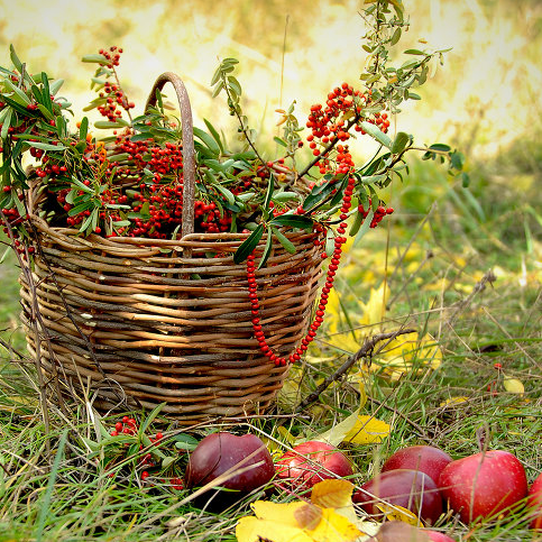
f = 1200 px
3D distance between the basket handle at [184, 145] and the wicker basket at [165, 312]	158mm
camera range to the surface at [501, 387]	1350mm
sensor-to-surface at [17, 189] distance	1216mm
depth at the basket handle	1125mm
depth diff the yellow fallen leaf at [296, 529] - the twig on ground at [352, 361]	-200mm
